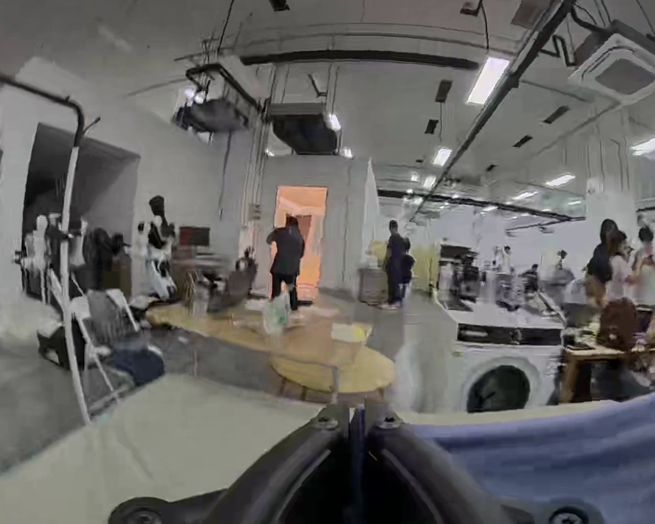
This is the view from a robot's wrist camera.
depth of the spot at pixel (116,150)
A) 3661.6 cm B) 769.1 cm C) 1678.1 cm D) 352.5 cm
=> D) 352.5 cm
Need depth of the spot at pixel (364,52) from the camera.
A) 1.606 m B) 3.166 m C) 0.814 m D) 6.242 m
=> B) 3.166 m
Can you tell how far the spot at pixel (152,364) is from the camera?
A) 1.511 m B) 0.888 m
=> A) 1.511 m
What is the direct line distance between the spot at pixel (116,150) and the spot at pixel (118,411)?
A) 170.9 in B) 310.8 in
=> A) 170.9 in
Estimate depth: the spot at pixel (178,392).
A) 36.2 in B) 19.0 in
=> A) 36.2 in
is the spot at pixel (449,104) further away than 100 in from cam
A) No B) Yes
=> B) Yes
